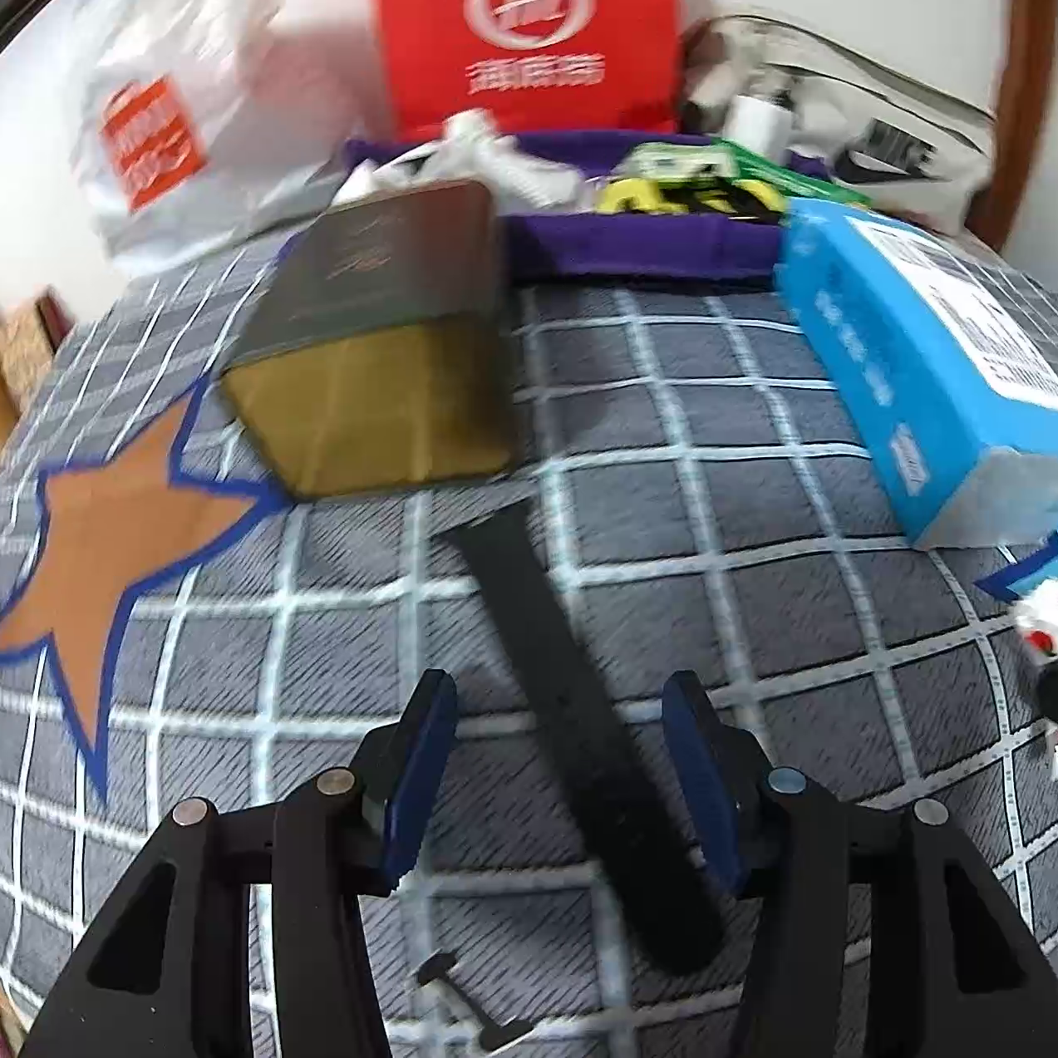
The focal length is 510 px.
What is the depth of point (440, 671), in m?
0.112
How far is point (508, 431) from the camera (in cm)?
14.2
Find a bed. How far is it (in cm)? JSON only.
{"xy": [731, 494], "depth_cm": 15.3}
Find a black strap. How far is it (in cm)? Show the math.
Pixel: (565, 725)
Edge pixels: (547, 764), (627, 725)
Apparent size = √((627 - 547)² + (764 - 725)²) = 89 px
True size ≈ 2.1 cm
Depth = focal length · true size / apparent size = 510 · 2.1 / 89 = 12.0 cm
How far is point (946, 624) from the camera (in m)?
0.125
